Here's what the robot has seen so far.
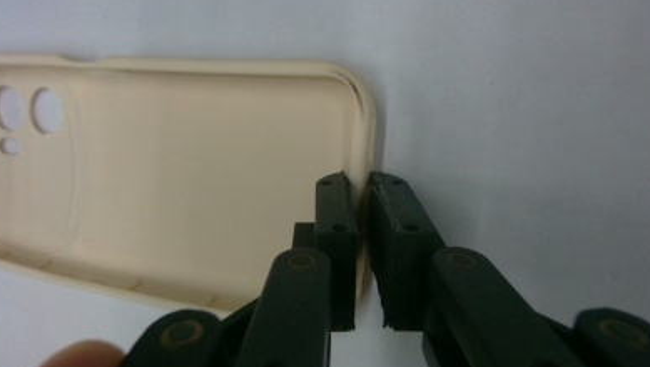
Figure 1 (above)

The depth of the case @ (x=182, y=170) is 0.120 m.
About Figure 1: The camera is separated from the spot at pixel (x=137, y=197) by 0.132 m.
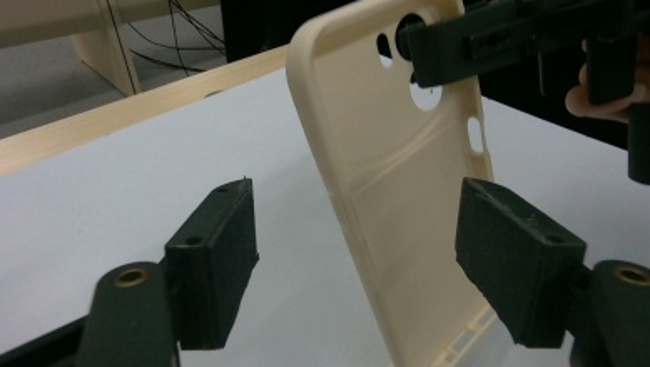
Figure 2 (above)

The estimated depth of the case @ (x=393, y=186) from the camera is 0.148 m.
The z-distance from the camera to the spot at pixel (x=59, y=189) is 0.318 m.
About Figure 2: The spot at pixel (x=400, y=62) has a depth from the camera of 0.144 m.
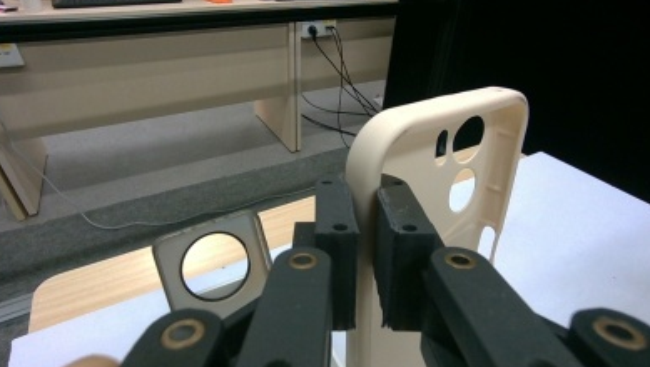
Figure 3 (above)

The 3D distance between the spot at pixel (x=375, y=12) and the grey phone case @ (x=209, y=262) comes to 1.124 m.
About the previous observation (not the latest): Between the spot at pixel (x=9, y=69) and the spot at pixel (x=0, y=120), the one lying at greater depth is the spot at pixel (x=9, y=69).
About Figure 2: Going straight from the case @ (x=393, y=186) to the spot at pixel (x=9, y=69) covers 2.347 m.
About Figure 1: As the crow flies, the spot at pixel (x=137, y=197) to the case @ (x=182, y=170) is 0.025 m.
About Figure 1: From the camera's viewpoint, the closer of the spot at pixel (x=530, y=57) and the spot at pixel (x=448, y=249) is the spot at pixel (x=448, y=249).
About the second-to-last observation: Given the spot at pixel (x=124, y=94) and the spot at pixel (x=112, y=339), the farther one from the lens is the spot at pixel (x=124, y=94).
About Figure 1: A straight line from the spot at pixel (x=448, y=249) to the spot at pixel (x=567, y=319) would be 0.061 m long.
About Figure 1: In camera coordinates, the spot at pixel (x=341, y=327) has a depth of 0.080 m.
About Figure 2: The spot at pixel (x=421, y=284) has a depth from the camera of 0.168 m.
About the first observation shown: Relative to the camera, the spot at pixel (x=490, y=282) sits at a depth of 0.060 m.
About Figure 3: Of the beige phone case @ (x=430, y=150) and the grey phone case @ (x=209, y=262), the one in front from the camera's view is the beige phone case.
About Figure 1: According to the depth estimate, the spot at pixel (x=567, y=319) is 0.102 m from the camera.
